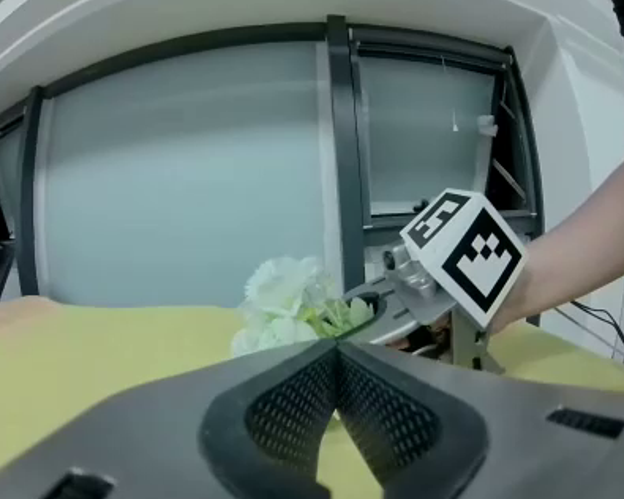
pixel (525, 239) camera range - 0.86 m
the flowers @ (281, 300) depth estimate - 0.17 m
